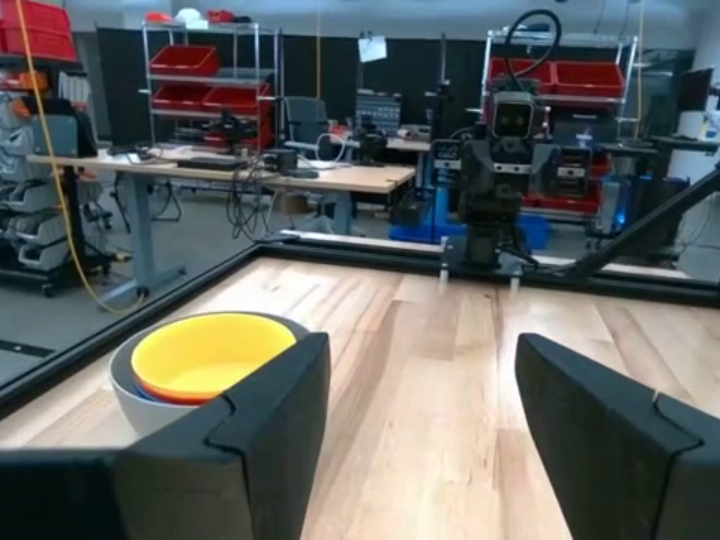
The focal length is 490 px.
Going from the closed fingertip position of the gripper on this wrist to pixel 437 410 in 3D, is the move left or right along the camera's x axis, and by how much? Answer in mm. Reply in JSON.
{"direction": "right", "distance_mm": 52}

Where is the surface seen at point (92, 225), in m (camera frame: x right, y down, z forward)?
(-1.615, -0.267, 2.997)

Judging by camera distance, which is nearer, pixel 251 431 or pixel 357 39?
pixel 251 431

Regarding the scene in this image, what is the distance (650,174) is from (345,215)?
7.245 ft

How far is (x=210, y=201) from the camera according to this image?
169.10 inches

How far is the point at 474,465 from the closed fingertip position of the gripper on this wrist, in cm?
28.2

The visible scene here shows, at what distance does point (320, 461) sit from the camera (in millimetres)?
354

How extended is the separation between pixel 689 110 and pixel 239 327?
3.835m

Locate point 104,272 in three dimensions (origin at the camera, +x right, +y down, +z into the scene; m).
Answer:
(-1.491, 0.014, 2.895)

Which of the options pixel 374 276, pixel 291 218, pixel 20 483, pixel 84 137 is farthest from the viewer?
pixel 291 218

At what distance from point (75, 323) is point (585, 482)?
8.911 ft

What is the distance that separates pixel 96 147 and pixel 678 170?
11.690 ft

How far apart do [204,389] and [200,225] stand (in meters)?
3.671

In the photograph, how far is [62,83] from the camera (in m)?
2.483

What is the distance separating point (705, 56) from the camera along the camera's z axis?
3.468 metres

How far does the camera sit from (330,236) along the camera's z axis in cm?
89.8

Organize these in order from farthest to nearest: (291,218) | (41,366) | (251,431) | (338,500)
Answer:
(291,218)
(41,366)
(338,500)
(251,431)

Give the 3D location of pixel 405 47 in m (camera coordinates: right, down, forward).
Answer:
(0.363, -1.754, 3.816)

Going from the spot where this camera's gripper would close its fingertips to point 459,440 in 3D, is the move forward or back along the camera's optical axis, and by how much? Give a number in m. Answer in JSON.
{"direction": "forward", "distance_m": 0.271}

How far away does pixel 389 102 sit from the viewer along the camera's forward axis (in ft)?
11.103

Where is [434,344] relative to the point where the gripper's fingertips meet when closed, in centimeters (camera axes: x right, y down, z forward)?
(6.7, 6.2, 42.6)

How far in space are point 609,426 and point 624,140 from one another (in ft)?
12.377

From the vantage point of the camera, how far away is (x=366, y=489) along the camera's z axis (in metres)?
0.329

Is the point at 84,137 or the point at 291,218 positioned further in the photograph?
the point at 291,218

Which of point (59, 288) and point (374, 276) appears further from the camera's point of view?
point (59, 288)

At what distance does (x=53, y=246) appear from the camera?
2.731m

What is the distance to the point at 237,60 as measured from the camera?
394.6 cm
